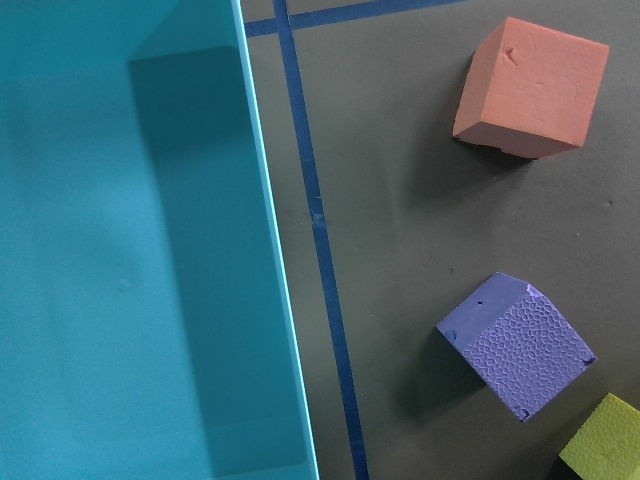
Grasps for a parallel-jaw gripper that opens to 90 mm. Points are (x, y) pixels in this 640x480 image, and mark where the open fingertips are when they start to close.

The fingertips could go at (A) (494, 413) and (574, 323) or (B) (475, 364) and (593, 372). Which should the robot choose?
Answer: A

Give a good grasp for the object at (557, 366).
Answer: [[460, 382], [555, 298]]

